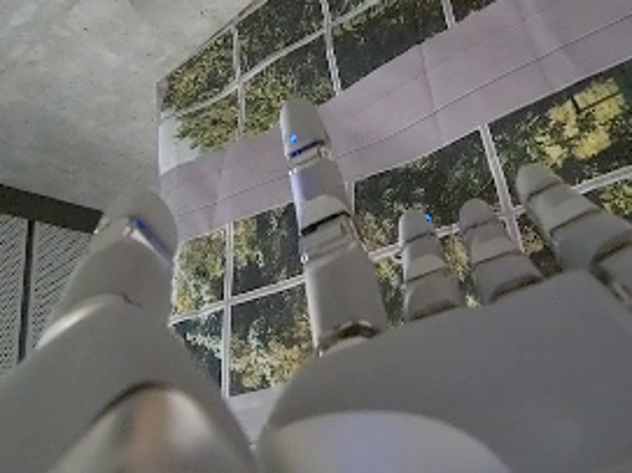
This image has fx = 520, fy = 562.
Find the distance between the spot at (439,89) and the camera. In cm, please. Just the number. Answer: 68
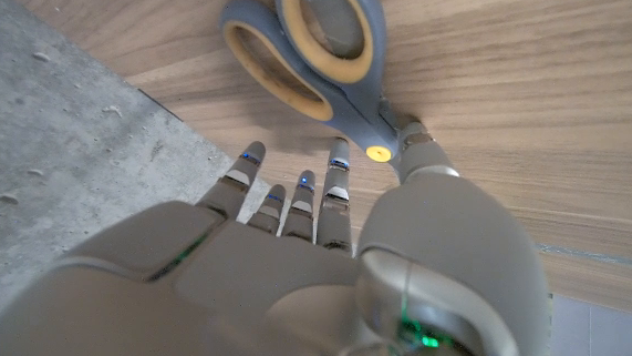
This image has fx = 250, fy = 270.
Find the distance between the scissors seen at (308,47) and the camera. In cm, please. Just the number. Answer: 11
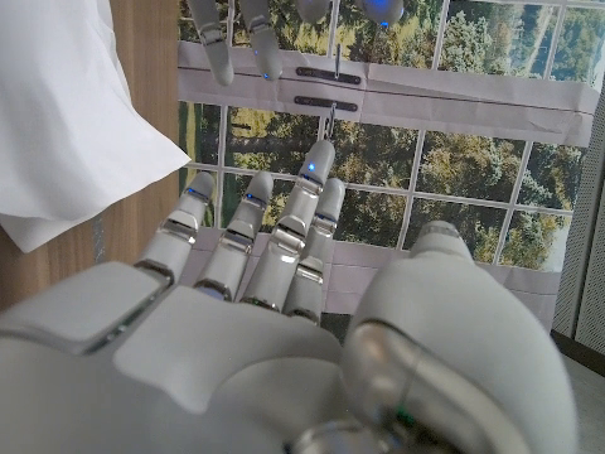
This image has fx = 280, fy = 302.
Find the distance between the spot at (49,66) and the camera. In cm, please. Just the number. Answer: 23
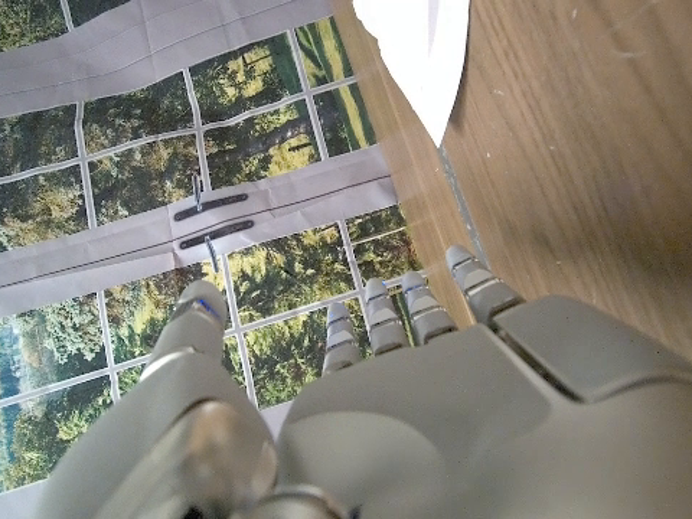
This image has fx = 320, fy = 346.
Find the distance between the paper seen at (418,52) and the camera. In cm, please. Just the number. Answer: 22
